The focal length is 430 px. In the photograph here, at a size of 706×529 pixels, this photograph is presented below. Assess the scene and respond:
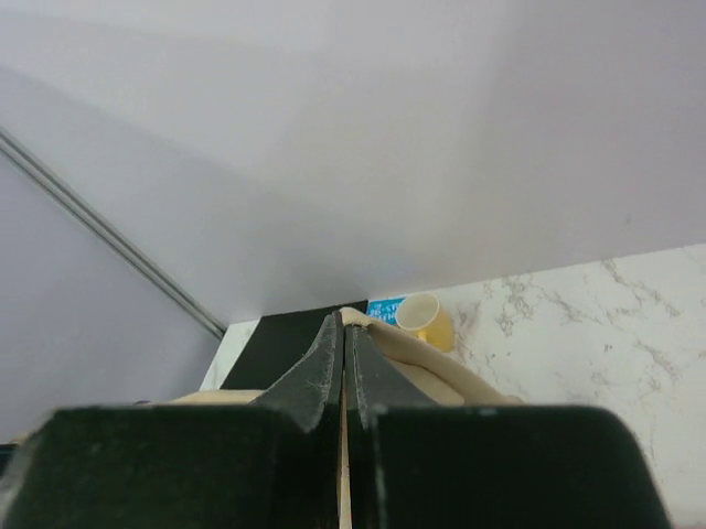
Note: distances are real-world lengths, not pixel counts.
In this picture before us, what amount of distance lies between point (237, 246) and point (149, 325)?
0.32m

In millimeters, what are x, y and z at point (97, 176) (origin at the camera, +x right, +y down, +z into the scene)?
(-507, -178, 855)

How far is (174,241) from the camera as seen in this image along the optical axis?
3.136 feet

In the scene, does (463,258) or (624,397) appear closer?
(624,397)

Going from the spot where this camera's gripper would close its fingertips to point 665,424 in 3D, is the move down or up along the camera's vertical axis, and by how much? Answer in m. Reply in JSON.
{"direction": "down", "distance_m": 0.180}

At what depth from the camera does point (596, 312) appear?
0.68 m

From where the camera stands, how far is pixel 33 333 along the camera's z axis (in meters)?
0.81

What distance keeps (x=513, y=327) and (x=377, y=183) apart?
339 mm

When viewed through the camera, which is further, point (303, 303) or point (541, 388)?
point (303, 303)

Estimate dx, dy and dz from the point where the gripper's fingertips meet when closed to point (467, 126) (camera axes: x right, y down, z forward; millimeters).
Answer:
(169, -221, 469)

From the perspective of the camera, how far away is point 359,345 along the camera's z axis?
11.4 cm

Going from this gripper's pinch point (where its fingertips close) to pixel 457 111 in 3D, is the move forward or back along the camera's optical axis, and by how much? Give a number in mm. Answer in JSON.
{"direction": "forward", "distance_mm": 457}

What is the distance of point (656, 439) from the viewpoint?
53.1 cm

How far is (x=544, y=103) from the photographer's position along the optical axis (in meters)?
0.57

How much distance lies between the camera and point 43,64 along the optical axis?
691 millimetres

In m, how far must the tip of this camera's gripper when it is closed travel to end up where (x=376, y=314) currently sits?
0.75

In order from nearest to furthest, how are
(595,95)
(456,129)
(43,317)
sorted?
(595,95), (456,129), (43,317)

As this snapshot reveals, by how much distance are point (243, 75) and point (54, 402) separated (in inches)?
27.98

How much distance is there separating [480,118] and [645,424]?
460 millimetres

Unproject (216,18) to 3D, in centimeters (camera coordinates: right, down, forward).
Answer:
(-18.2, -33.7, 58.0)

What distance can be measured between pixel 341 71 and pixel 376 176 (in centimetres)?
17.9

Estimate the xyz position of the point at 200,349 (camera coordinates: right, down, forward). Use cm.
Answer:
(-39.8, 22.3, 113.7)

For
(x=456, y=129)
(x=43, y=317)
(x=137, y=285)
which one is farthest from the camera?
(x=137, y=285)

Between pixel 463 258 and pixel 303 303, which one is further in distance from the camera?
pixel 303 303

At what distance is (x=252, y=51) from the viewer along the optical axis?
1.982ft

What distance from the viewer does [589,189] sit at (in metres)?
0.65

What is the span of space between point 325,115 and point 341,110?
26 mm
